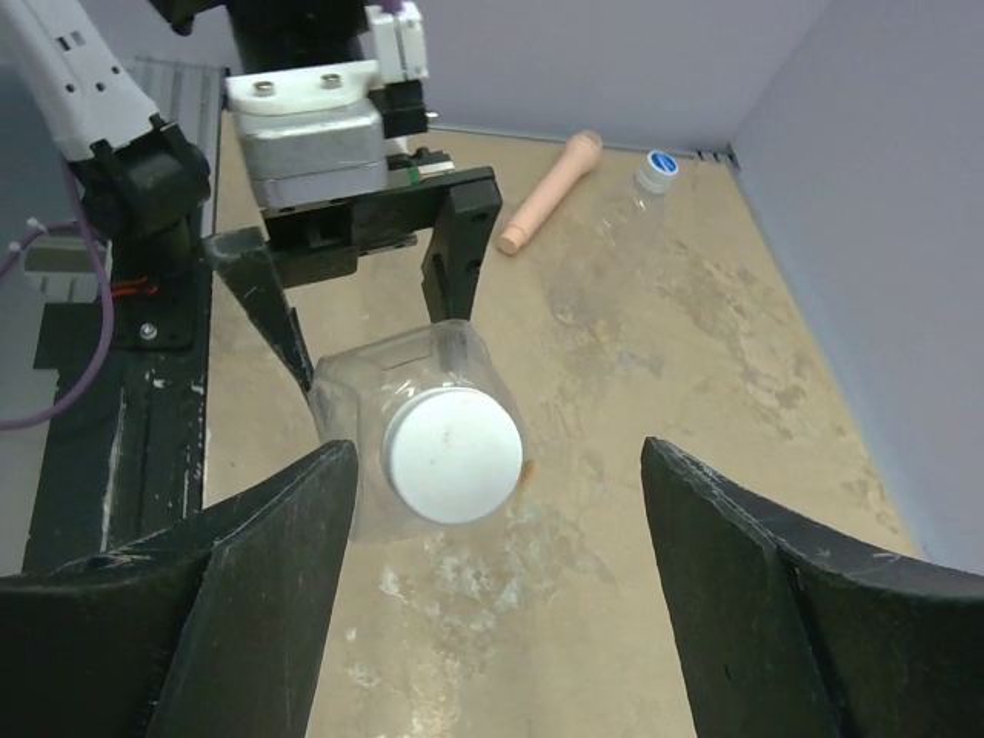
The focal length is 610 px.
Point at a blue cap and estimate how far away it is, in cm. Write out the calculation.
Position in the image: (660, 166)
Edge pixels: (646, 191), (667, 153)
Size in pixels = sqrt((667 - 646)^2 + (191 - 153)^2) = 43 px
Real size ≈ 3.6 cm
Depth = focal length * real size / size in pixels = 610 * 3.6 / 43 = 51.1 cm
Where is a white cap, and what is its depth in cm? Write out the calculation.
Position in the image: (449, 452)
Edge pixels: (403, 406), (501, 504)
Size in pixels = sqrt((501 - 403)^2 + (504 - 406)^2) = 139 px
Real size ≈ 4.0 cm
Depth = focal length * real size / size in pixels = 610 * 4.0 / 139 = 17.6 cm
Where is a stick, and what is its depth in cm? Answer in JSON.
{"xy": [552, 192], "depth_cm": 72.8}
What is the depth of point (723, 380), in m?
0.693
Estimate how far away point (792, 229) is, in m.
0.843
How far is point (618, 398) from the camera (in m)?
0.638
